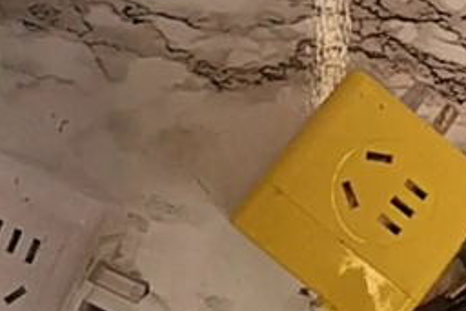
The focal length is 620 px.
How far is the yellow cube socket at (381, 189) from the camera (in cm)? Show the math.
Real size ~ 5.7 cm
Edge pixels: (306, 284), (431, 128)
Apparent size = sqrt((431 - 306)**2 + (284 - 128)**2) = 200 px
Depth = focal length * real size / apparent size = 620 * 5.7 / 200 = 17.7 cm
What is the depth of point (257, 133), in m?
0.231
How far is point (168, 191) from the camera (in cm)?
22.5
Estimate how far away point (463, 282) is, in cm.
21.7
